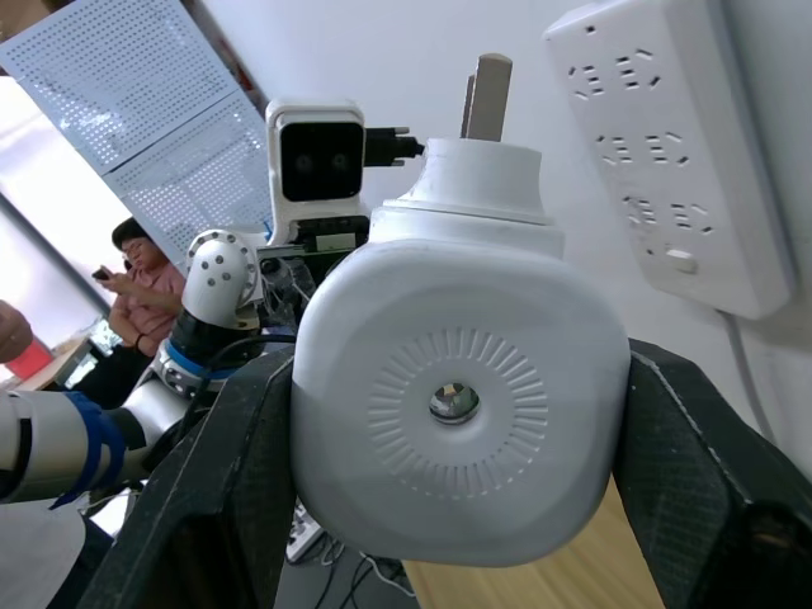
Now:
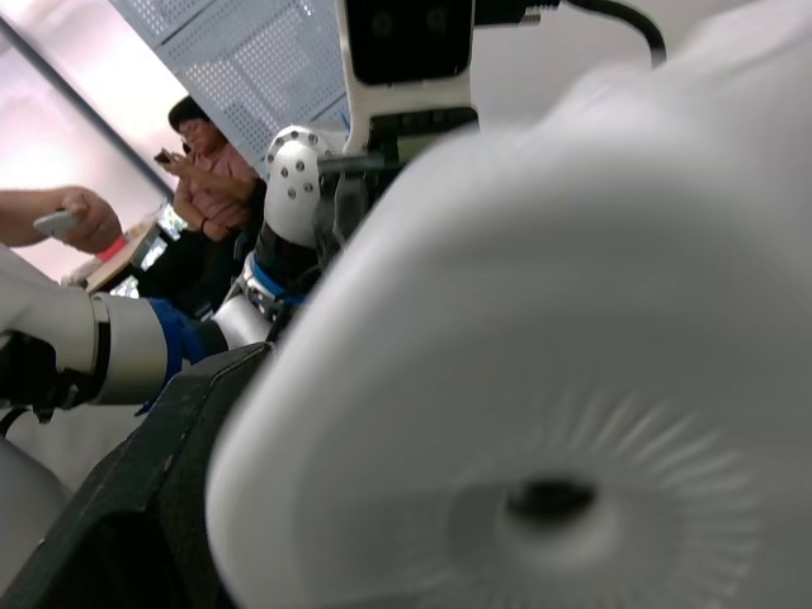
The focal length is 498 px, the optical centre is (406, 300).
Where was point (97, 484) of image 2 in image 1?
on the gripper
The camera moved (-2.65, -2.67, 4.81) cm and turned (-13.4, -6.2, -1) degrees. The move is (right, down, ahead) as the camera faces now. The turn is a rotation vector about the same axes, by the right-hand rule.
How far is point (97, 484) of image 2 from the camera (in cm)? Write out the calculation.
In image 1: it moves with the camera, so can't triangulate
Estimated depth ≈ 6.0 cm
